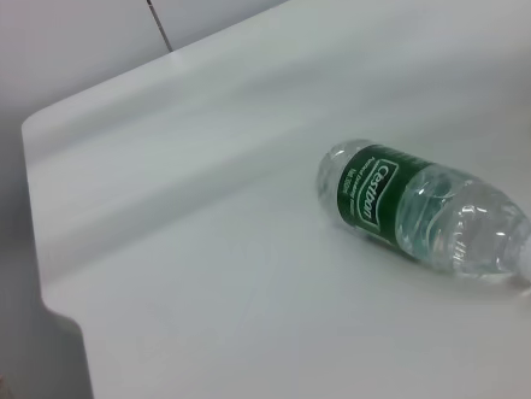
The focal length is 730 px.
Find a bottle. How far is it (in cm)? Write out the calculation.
Pixel: (428, 210)
Edges: (426, 265), (466, 174)
Size in the image = √((466 - 426)² + (265 - 174)²) = 99 px
Physical size ≈ 6.1 cm
Distance from the camera = focal length · physical size / size in the image = 730 · 6.1 / 99 = 45.0 cm
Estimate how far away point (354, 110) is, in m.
0.66
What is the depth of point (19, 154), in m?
0.90
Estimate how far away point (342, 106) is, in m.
0.67
